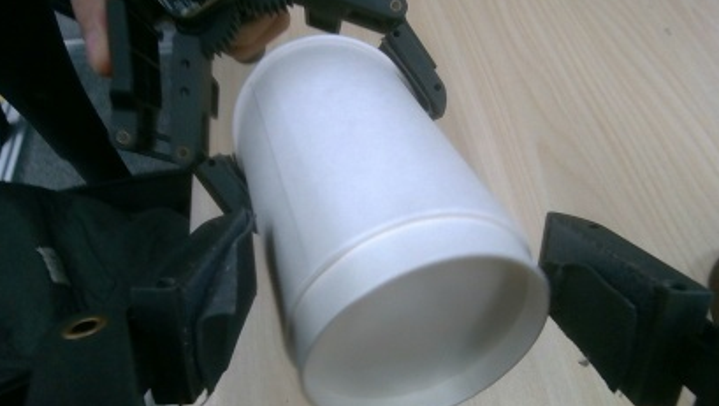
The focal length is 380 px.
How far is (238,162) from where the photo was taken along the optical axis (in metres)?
0.156

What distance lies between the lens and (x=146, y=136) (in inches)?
5.81

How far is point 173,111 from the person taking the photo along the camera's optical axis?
0.480 feet

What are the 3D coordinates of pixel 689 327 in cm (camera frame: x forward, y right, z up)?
(6.4, 5.6, -2.1)

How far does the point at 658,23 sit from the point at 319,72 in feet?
1.106

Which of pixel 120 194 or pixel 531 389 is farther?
pixel 120 194

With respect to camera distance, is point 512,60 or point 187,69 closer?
point 187,69

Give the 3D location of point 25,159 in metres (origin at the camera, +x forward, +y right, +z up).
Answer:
(0.983, -0.864, 0.113)

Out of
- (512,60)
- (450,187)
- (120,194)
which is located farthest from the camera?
(120,194)

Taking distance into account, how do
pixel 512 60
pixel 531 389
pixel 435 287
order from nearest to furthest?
1. pixel 435 287
2. pixel 531 389
3. pixel 512 60

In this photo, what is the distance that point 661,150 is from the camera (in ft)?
0.871

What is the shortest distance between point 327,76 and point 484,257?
8.9 cm

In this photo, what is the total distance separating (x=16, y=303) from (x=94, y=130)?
0.788ft

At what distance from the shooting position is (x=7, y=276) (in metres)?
0.270

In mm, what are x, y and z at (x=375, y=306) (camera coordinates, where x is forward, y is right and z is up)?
(83, 3, -22)

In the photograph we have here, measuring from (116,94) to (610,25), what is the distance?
36.4 cm

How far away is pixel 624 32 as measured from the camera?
0.314 meters

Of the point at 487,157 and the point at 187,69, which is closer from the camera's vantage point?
the point at 187,69

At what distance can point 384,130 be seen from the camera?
4.44 inches

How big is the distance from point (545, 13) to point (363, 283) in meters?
0.337

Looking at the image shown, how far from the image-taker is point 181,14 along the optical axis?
14.2cm

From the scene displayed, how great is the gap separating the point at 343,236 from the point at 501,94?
0.796 ft

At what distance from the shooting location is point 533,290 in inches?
3.23
